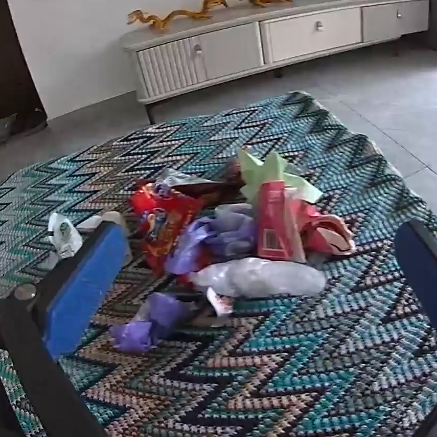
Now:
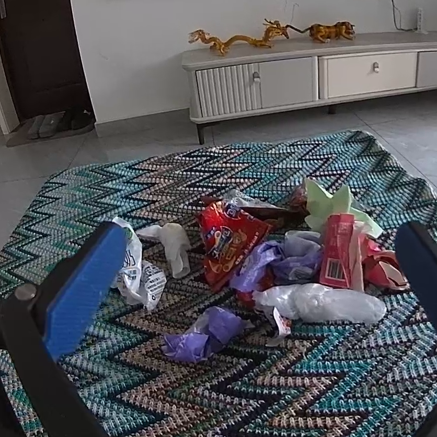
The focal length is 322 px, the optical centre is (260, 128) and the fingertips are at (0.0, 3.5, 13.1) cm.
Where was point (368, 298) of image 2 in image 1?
[304, 268]
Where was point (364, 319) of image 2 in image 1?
[304, 291]
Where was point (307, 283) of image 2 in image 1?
[245, 257]
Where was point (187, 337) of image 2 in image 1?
[129, 326]
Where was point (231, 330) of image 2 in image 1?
[174, 315]
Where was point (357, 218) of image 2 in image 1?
[290, 184]
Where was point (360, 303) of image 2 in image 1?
[297, 274]
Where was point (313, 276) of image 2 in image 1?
[252, 249]
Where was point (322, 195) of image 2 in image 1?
[253, 163]
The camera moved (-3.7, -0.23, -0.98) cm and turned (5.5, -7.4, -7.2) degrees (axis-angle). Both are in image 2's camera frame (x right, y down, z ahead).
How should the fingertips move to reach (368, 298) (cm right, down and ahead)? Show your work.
Same point in image 1: (304, 268)
Lens distortion: too large to triangulate
Estimated depth ≈ 20.9 cm
Right of the camera ≈ 8.1 cm
Down from the camera ≈ 12.9 cm
From the fingertips = (right, down, depth) - fingertips = (8.1, 12.9, 20.9) - (0.0, 3.5, 13.1) = (8.1, 9.4, 7.8) cm
Between the fingers? no
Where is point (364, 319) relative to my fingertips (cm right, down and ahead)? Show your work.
Same point in image 1: (304, 291)
Lens distortion: too large to triangulate
Estimated depth ≈ 20.2 cm
Right of the camera ≈ 7.8 cm
Down from the camera ≈ 14.4 cm
From the fingertips = (right, down, depth) - fingertips = (7.8, 14.4, 20.2) - (0.0, 3.5, 13.1) = (7.8, 10.9, 7.1) cm
Between the fingers? no
